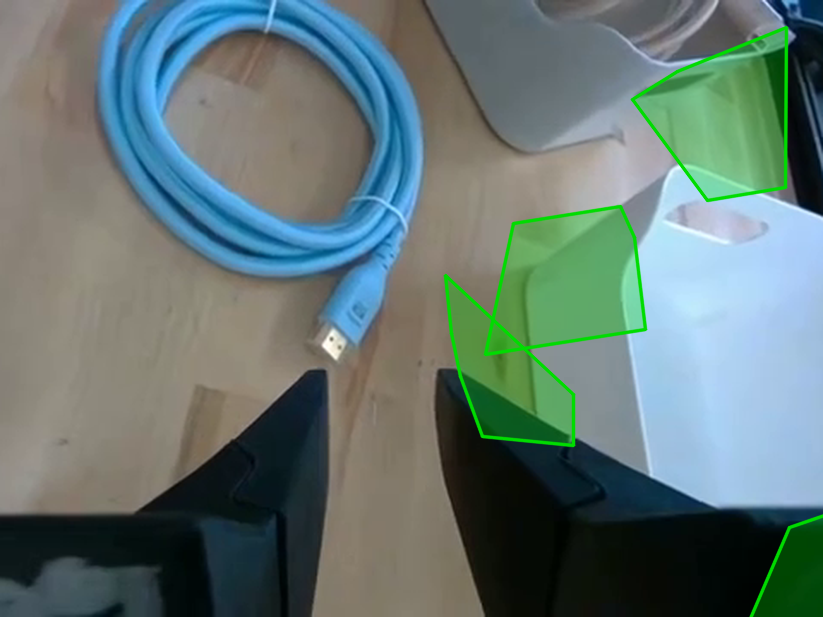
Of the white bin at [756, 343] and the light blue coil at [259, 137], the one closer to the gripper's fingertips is the light blue coil.
